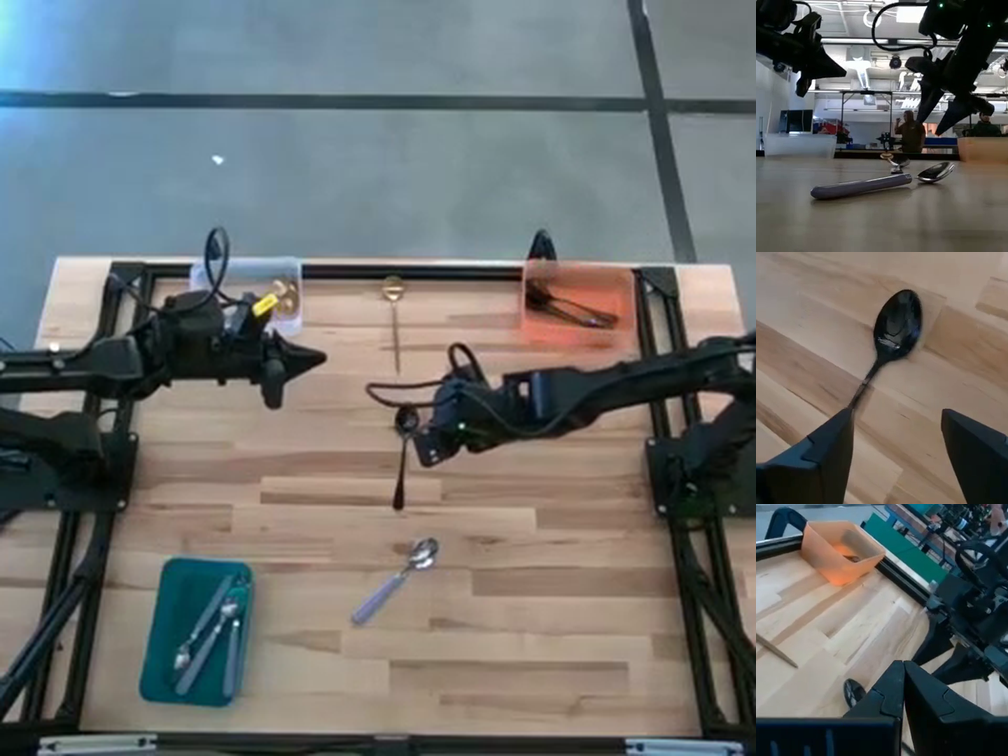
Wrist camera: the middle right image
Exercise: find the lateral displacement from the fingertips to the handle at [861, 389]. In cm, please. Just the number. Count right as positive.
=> -2.8
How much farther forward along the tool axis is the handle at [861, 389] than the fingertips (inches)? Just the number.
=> 3.1
